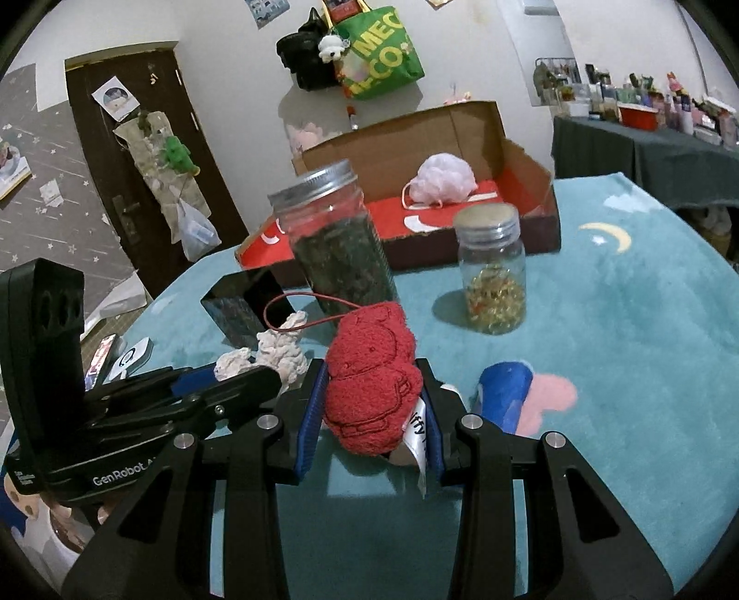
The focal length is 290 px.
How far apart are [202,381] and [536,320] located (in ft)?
0.724

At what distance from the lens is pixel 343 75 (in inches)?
34.91

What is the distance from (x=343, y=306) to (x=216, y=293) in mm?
123

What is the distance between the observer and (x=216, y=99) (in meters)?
1.199

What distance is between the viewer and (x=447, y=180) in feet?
1.166

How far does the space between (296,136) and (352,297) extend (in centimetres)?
137.1

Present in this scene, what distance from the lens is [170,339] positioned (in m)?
0.343

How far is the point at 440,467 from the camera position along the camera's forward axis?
0.213ft

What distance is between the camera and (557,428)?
0.353 ft

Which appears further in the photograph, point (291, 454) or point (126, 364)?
point (126, 364)

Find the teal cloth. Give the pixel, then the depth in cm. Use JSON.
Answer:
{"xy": [600, 323], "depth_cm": 14.3}

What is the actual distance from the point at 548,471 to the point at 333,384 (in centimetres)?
8.2

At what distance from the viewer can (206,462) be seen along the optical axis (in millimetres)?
60

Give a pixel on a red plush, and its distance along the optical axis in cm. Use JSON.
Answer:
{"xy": [369, 387], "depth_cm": 9.7}

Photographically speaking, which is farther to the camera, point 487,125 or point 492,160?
point 492,160

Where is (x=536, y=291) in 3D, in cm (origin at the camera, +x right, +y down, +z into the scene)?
(12.9, -0.2, 19.2)

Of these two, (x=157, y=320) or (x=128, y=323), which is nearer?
(x=157, y=320)

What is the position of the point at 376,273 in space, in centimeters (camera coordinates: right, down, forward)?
(0.6, -1.3, 18.3)

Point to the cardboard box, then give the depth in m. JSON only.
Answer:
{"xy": [531, 184], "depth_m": 0.254}

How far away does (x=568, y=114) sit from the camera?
30.99 inches
